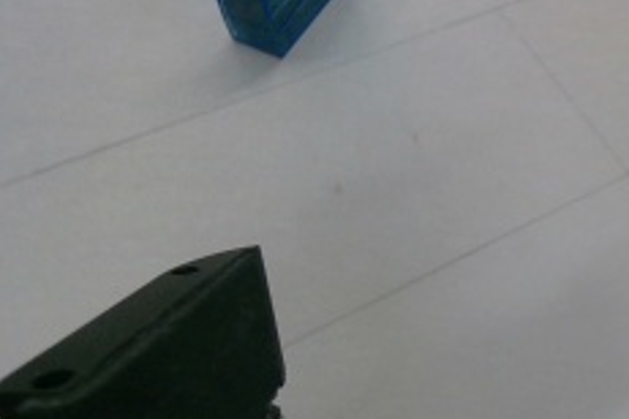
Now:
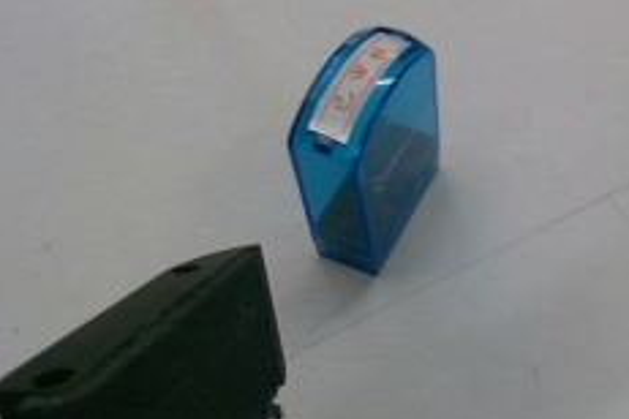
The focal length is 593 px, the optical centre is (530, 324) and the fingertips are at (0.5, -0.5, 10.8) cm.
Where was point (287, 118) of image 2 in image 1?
out of view
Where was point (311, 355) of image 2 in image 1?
[220, 115]
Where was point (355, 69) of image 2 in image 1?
out of view
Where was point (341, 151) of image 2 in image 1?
out of view
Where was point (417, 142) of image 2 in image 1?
out of view
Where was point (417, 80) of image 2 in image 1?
out of view
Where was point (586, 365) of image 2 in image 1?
[461, 134]
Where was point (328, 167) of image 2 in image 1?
out of view
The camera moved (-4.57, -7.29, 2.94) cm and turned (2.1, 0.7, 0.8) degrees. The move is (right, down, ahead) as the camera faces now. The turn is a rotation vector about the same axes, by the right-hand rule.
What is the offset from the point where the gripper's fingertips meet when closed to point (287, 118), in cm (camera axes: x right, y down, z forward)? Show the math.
Same point in image 1: out of view, so can't triangulate
Estimated depth ≈ 20.9 cm
Right of the camera = (x − centre x) × depth / focal length = (287 − 530) × 20.9 / 593 = -8.6 cm
Down from the camera = (y − centre y) × depth / focal length = (118 − 324) × 20.9 / 593 = -7.3 cm
From the fingertips = (right, down, depth) − fingertips = (-8.6, -7.3, 20.9) − (0.5, -0.5, 10.8) = (-9.1, -6.8, 10.1) cm
Is that point where the fingertips would close? no
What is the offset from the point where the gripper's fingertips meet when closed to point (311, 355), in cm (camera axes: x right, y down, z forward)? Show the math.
Same point in image 1: (220, 115)
Lens distortion: small
Corrected for the turn = (220, 115) rotated by (-2.1, -0.7, -0.8) degrees = (212, 142)
Parallax in y = 142 − 355 = -213 px
Pixels from centre = 142 − 324 = -182 px
Depth = (focal length × move down − pixels from centre × move ahead) / parallax = (593 × (-7.29) − (-182) × 2.94) / (-213) = (-4322.97 − (-535.08)) / (-213) = -3787.89 / (-213) = 17.8 cm
Right of the camera = (x − centre x) × depth / focal length = (311 − 530) × 17.8 / 593 = -6.6 cm
Down from the camera = (y − centre y) × depth / focal length = (355 − 324) × 17.8 / 593 = 0.9 cm
From the fingertips = (right, down, depth) − fingertips = (-6.6, 0.9, 17.8) − (0.5, -0.5, 10.8) = (-7.1, 1.4, 7.0) cm
Is that point where the fingertips would close? no
